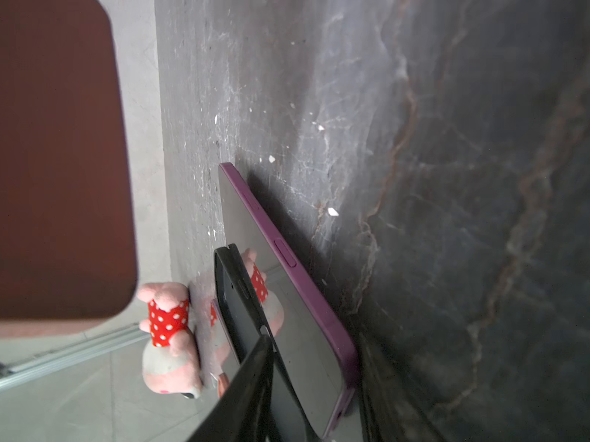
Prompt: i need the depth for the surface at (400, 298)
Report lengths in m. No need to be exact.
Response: around 0.08 metres

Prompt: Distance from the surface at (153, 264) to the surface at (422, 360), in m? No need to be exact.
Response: around 0.79 metres

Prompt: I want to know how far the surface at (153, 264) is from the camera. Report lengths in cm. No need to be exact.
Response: around 74 centimetres

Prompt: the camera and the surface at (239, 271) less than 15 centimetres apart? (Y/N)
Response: N

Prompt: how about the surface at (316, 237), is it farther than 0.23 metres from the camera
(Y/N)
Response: N

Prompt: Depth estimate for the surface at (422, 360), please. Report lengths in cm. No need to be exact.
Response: around 8 centimetres

